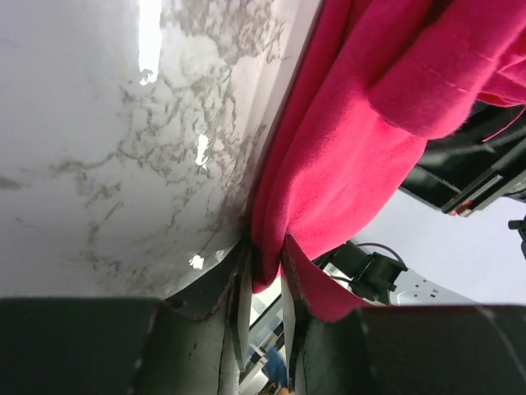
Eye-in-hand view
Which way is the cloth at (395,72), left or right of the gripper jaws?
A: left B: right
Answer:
B
